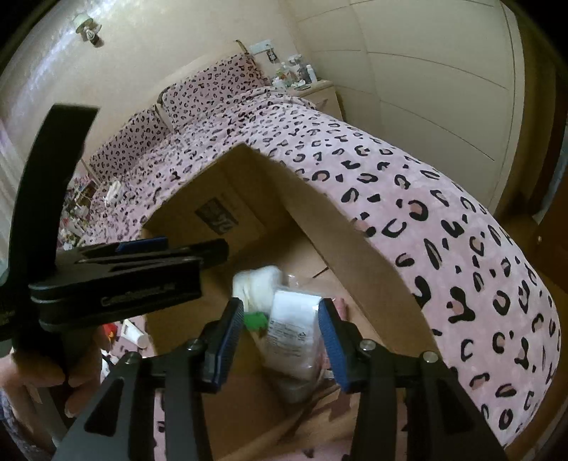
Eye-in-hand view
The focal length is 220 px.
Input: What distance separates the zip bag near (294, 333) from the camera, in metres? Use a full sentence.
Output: The estimated depth of the zip bag near (294, 333) from the camera is 0.212 m.
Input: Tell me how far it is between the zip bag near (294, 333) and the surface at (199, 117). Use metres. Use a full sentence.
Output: The vector from the zip bag near (294, 333) to the surface at (199, 117) has a length of 1.417 m.
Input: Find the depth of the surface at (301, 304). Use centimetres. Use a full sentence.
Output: The camera is separated from the surface at (301, 304) by 22.2 cm.
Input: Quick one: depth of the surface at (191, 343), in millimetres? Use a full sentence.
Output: The surface at (191, 343) appears at a camera distance of 78 mm.
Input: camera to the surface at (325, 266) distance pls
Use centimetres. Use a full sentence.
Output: The surface at (325, 266) appears at a camera distance of 28.4 cm.
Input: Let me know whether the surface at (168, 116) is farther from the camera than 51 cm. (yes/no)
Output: Yes.
